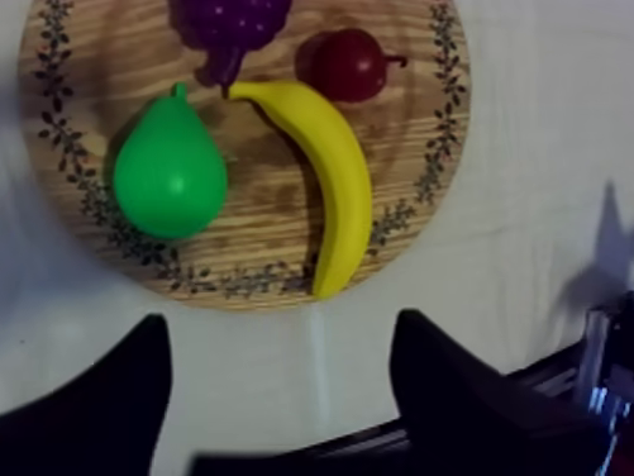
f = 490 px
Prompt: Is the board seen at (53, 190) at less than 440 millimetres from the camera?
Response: yes

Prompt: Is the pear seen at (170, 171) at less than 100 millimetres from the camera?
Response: no

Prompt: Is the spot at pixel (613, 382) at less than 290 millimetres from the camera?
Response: no

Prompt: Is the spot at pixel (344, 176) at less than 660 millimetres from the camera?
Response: yes

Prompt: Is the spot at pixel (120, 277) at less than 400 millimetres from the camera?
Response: yes

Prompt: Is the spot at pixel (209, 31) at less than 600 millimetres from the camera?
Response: yes

